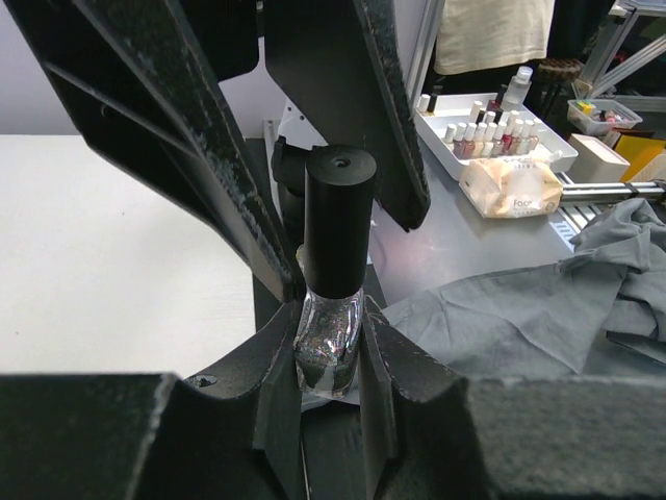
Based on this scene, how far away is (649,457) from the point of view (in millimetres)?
30

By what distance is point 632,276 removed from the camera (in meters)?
0.509

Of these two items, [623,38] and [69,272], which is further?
[623,38]

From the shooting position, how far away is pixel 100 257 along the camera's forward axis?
20.98 inches

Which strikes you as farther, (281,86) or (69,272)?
(69,272)

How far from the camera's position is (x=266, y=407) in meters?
0.067

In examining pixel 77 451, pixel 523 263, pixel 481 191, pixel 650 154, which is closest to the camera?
pixel 77 451

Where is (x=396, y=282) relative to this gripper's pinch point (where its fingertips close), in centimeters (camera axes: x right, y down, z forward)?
(8.7, 1.9, 41.1)

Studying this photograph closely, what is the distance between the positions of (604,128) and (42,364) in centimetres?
269.8

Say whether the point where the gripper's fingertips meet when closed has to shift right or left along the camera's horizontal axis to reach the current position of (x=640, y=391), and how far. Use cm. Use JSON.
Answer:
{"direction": "right", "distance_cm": 2.7}

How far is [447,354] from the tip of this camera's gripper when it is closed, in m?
0.297

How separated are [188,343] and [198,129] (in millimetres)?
428

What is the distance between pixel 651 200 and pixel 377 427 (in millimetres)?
925

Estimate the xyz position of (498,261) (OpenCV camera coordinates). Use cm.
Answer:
(24.7, 0.8, 61.2)

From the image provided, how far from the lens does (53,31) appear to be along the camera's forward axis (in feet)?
0.307

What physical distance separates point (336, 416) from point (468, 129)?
575 mm

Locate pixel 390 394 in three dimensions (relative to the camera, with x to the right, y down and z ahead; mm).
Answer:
(9, 23, 67)

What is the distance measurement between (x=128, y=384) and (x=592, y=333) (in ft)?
1.823

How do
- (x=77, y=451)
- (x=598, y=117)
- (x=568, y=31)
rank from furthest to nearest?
(x=598, y=117) → (x=568, y=31) → (x=77, y=451)

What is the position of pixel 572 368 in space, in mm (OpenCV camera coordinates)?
(271, 127, 460)

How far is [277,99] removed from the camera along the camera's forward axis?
80.0cm

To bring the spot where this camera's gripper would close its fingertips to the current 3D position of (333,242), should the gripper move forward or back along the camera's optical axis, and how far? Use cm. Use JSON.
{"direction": "back", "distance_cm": 6.0}

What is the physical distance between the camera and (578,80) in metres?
2.393

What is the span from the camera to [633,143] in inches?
85.92

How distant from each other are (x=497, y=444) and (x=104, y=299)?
1.781ft

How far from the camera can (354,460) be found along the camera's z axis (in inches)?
15.36

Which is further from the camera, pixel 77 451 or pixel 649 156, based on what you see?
pixel 649 156
